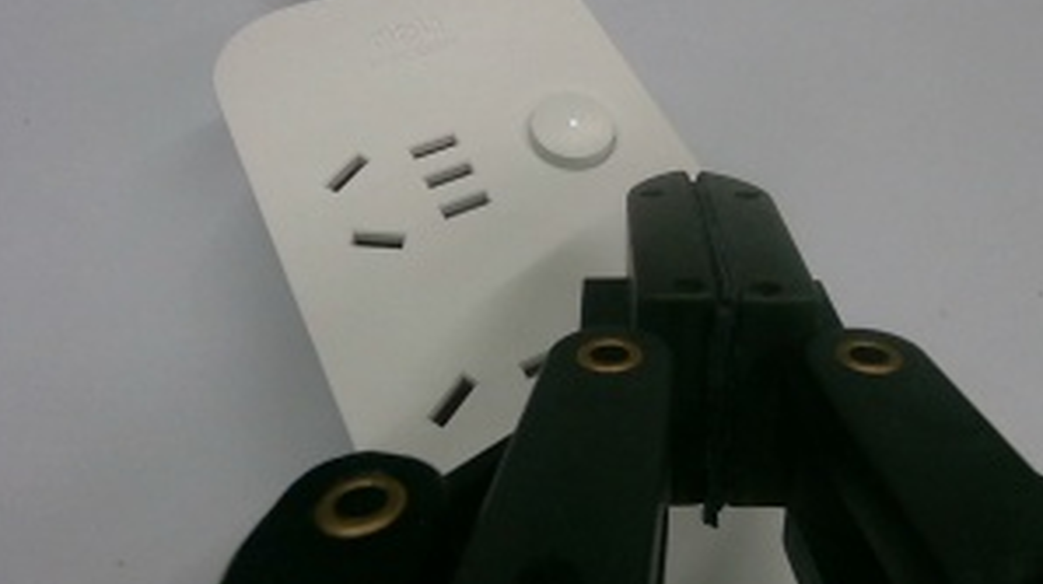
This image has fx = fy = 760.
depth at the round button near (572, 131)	0.126 m
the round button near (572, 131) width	0.014 m
